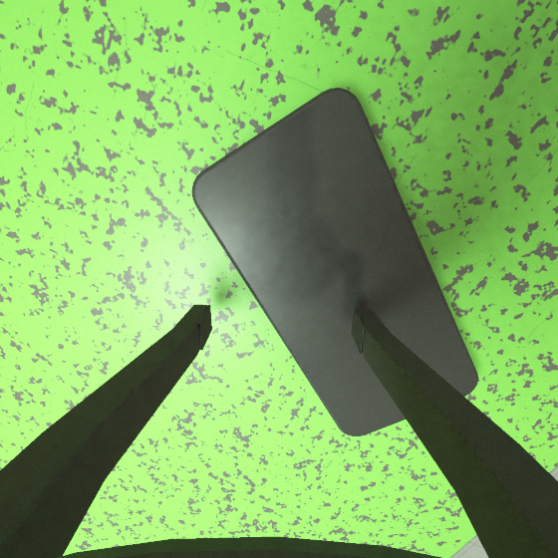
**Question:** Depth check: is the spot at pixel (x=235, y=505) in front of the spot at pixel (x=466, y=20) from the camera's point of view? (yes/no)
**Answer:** no

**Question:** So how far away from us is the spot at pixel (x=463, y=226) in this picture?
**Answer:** around 13.0 centimeters

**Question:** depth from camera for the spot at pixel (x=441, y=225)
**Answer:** around 13.0 centimeters

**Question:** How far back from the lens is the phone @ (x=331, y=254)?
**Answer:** around 12.8 centimeters

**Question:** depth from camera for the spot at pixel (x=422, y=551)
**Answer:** around 20.1 centimeters

